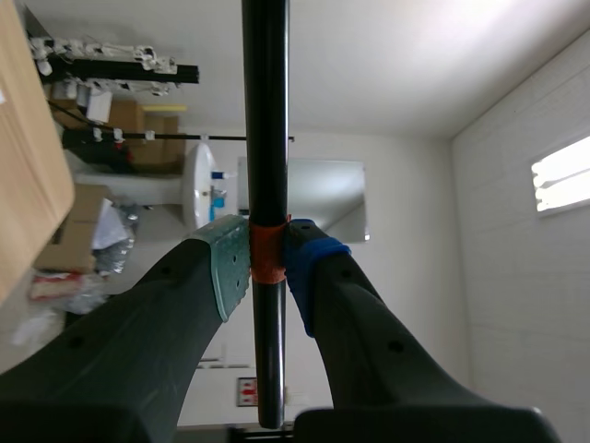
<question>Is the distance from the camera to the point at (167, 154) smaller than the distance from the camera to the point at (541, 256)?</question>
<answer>no</answer>
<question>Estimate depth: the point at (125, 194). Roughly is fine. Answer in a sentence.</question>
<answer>The point at (125, 194) lies at roughly 220 cm from the camera.</answer>
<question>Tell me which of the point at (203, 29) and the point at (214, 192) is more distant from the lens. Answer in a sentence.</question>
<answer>Comparing the point at (214, 192) and the point at (203, 29), the more distant object is the point at (214, 192).</answer>
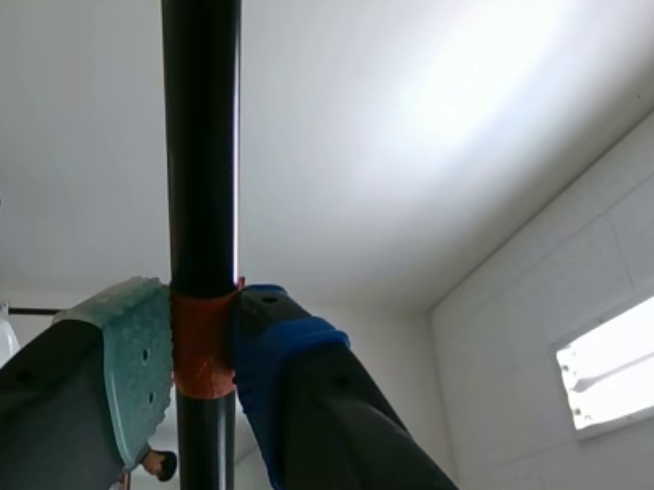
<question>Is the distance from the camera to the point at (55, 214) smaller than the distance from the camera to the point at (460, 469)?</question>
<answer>yes</answer>
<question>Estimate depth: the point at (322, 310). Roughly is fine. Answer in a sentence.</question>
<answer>The point at (322, 310) lies at roughly 294 cm from the camera.</answer>
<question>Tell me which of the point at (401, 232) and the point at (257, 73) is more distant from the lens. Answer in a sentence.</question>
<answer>Comparing the point at (257, 73) and the point at (401, 232), the more distant object is the point at (401, 232).</answer>
